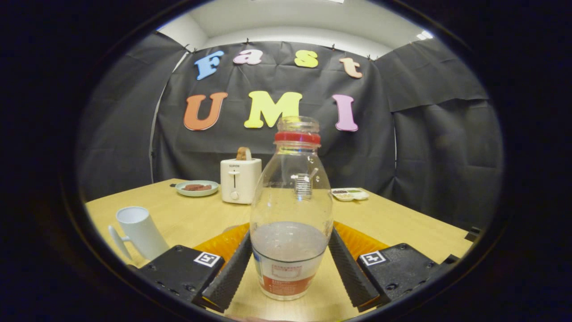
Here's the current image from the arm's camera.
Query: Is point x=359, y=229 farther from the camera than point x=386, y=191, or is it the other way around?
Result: point x=386, y=191
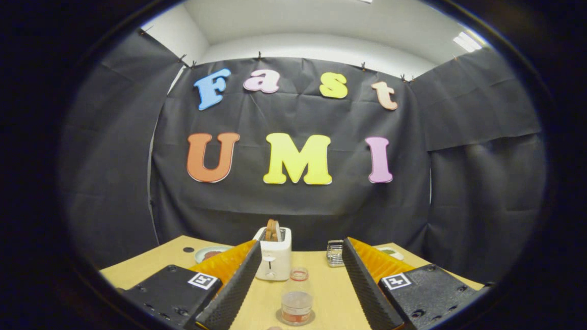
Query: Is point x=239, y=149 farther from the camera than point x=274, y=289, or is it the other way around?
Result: point x=239, y=149
